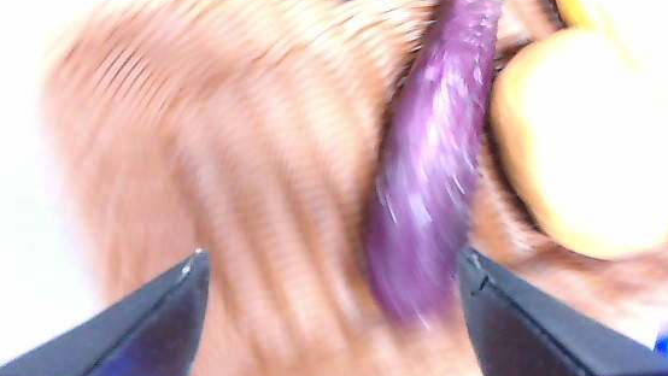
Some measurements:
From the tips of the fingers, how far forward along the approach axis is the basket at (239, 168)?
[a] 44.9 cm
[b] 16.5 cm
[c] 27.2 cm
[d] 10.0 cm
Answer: d
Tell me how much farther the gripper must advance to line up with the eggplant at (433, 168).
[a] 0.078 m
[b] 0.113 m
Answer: a
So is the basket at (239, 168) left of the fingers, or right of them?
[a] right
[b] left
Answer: b
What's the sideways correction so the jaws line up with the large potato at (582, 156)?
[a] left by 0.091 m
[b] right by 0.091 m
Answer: b
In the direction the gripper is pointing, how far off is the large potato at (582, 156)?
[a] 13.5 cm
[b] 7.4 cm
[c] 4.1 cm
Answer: b
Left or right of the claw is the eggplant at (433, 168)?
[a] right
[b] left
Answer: a
